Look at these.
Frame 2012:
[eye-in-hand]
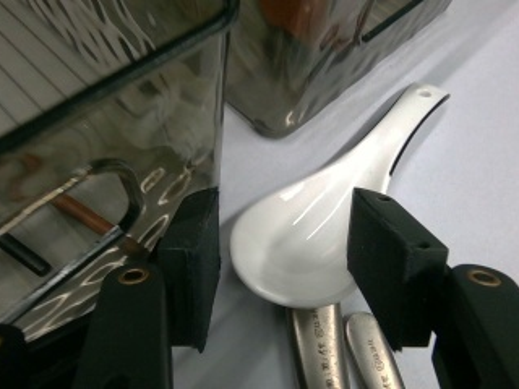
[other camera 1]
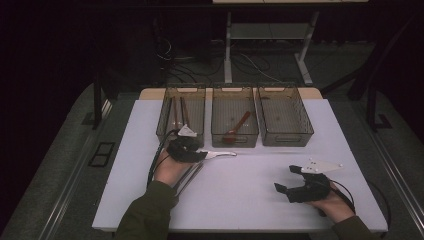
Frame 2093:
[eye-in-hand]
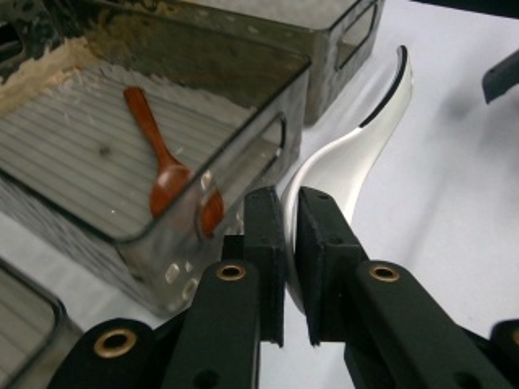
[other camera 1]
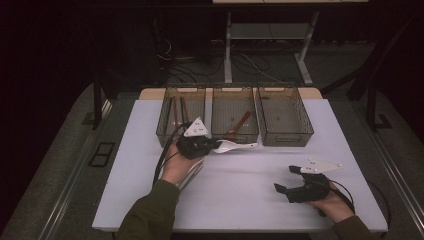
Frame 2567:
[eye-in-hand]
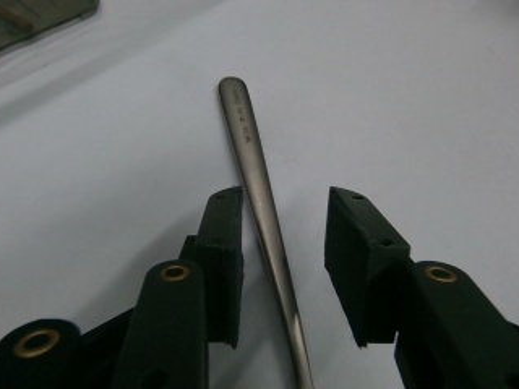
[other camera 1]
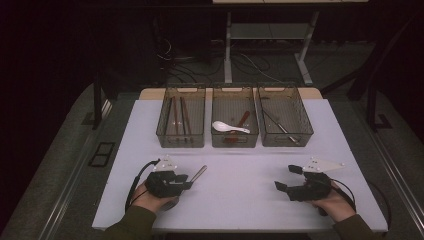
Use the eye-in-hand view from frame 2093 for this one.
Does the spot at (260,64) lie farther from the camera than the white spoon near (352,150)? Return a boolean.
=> true
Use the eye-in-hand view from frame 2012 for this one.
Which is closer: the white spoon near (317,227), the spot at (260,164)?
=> Looks like the white spoon near (317,227).
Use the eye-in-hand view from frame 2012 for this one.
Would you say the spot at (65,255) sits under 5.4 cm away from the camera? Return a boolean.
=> false
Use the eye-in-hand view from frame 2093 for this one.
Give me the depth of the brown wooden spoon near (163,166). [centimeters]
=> The camera is 24.6 cm from the brown wooden spoon near (163,166).
